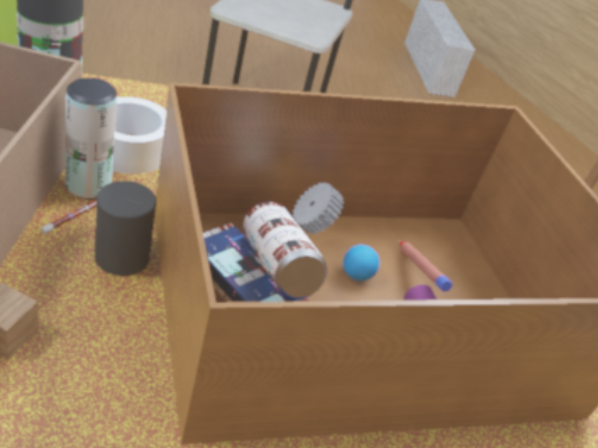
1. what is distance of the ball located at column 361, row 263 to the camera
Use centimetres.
73.3 cm
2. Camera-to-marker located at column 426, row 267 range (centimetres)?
73.8 cm
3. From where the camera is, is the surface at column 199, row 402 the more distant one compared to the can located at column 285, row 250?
no
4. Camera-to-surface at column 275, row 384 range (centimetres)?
53.0 cm
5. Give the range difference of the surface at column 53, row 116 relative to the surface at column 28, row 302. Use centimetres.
12.9 cm
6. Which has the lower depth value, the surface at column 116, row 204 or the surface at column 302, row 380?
the surface at column 302, row 380
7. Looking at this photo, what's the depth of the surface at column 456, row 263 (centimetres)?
82.4 cm
